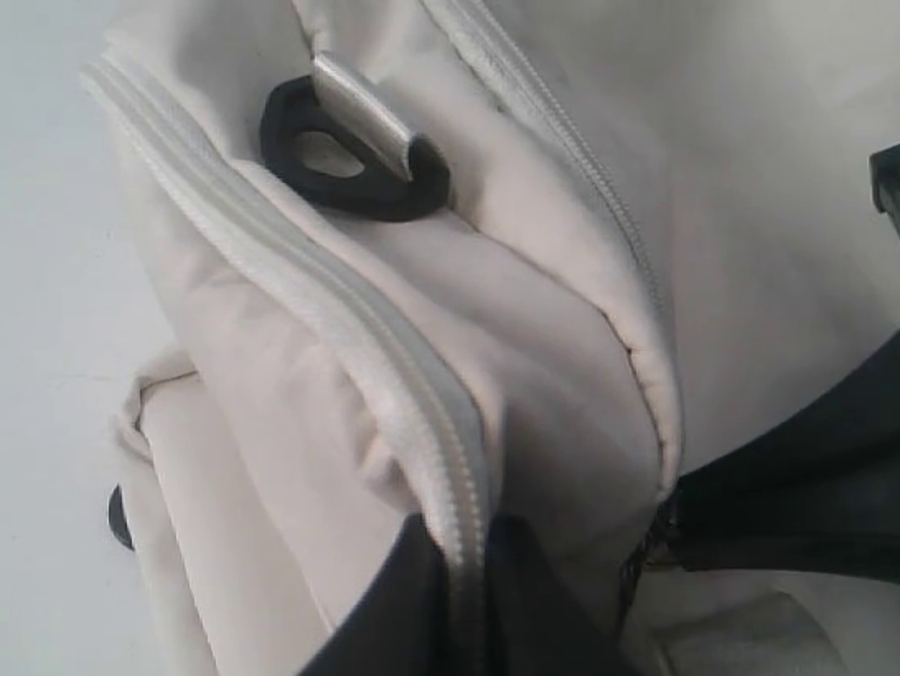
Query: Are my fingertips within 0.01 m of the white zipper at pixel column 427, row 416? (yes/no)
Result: No.
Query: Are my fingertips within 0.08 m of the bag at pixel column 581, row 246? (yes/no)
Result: Yes.
